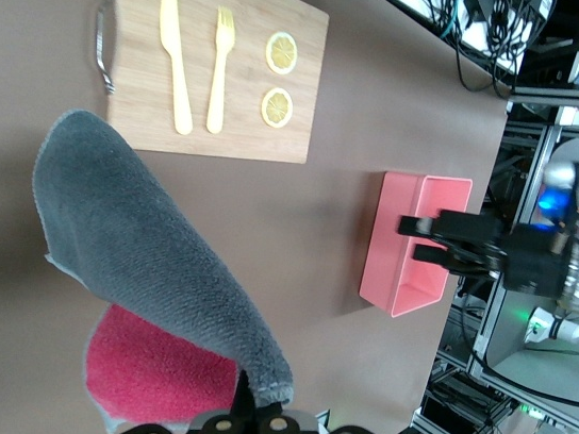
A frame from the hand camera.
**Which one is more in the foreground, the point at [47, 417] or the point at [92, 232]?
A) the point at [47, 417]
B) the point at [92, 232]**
B

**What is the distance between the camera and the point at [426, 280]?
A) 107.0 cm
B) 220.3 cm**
A

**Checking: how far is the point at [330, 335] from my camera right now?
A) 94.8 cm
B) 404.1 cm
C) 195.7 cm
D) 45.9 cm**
A

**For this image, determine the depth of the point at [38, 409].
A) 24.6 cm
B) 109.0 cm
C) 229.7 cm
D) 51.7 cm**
D

